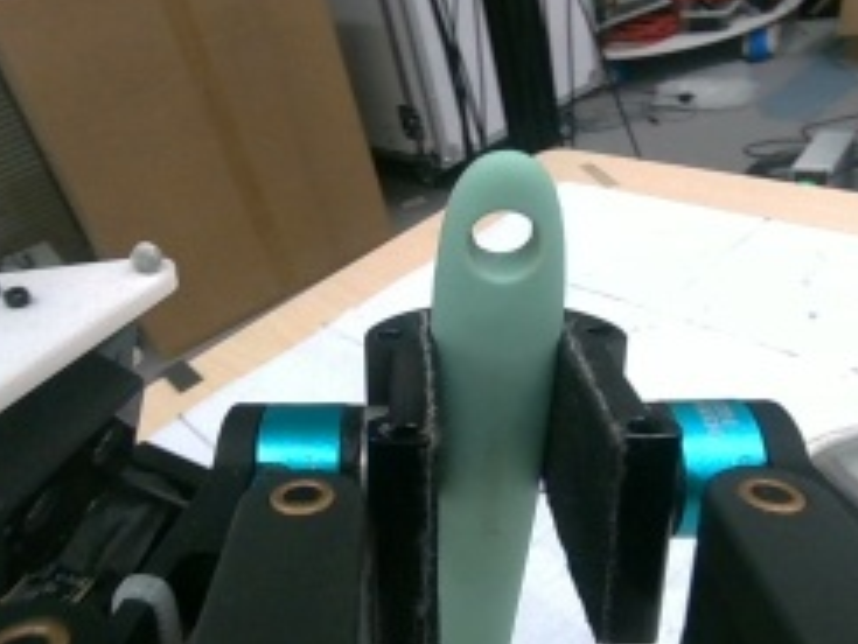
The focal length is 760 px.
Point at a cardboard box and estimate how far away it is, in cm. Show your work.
Position in the image: (166, 47)
Edges: (61, 184), (334, 48)
Size in the image = √((334 - 61)² + (184 - 48)²) = 305 px
True size ≈ 74.4 cm
Depth = focal length · true size / size in the image = 760 · 74.4 / 305 = 185.4 cm
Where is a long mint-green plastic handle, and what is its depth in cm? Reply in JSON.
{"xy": [499, 288], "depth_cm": 9.3}
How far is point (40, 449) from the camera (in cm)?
14.5
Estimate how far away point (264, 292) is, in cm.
204.3
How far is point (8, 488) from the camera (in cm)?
13.7
